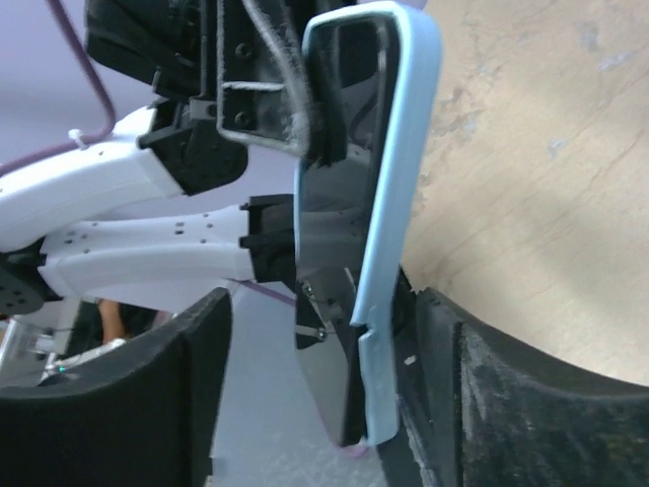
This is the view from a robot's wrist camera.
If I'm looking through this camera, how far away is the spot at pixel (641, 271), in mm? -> Roughly 261 millimetres
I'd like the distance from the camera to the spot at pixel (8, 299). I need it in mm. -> Roughly 405 millimetres
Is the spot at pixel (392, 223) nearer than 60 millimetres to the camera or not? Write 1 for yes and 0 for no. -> 0
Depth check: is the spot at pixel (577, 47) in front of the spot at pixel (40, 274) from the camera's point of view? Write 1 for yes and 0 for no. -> 1
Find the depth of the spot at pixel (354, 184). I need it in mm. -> Roughly 138 millimetres
